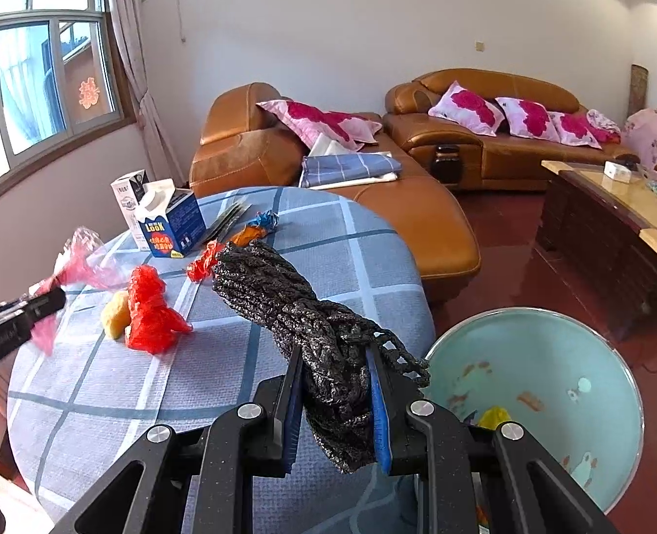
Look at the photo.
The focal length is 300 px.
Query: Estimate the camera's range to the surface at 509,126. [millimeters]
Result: 1786 millimeters.
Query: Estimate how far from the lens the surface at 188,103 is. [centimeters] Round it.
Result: It's roughly 215 centimeters from the lens.
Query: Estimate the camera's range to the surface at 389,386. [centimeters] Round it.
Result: That's 9 centimeters.
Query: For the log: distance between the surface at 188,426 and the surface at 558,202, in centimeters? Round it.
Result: Just about 152 centimeters.
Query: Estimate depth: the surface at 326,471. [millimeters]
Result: Close to 151 millimeters.
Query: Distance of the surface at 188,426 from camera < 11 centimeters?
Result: no
